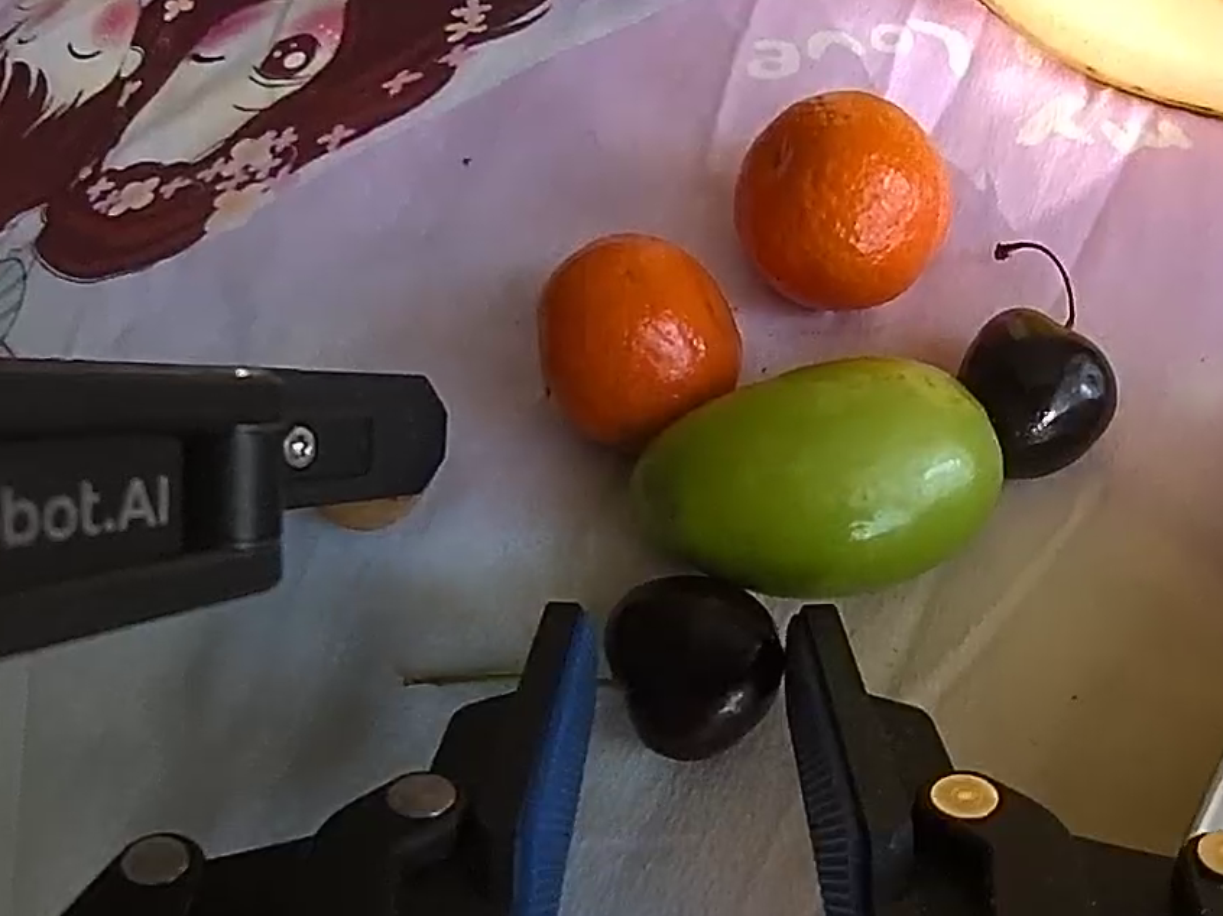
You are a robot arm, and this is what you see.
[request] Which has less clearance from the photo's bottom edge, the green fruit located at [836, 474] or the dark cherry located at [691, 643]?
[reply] the dark cherry
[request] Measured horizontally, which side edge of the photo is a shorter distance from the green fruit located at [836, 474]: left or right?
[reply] right
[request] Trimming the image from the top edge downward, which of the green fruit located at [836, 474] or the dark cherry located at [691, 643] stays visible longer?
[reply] the dark cherry
